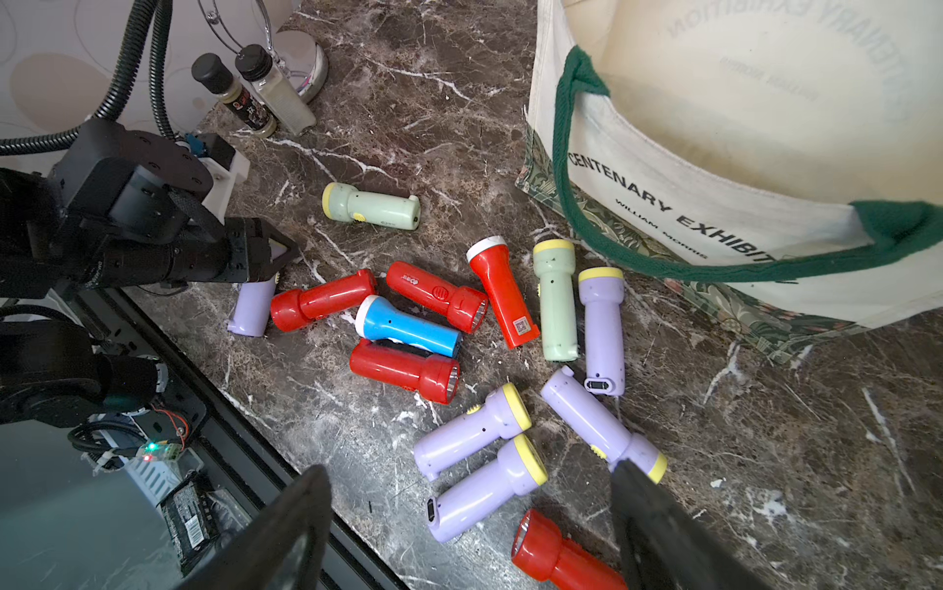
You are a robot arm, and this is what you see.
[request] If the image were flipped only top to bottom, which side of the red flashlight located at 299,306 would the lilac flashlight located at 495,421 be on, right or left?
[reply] Right.
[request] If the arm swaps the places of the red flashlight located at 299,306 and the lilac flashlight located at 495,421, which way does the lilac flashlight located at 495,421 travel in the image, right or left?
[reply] Left.
